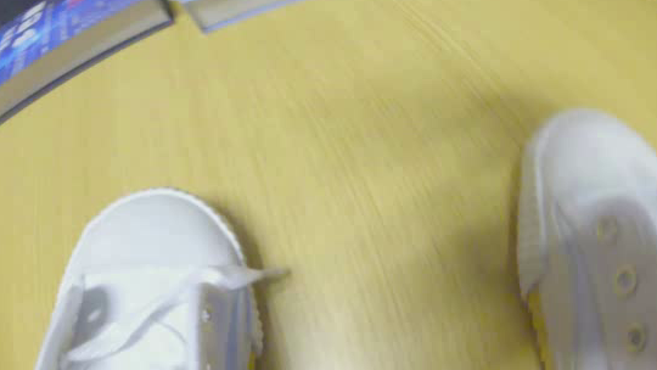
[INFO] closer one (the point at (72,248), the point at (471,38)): point at (72,248)
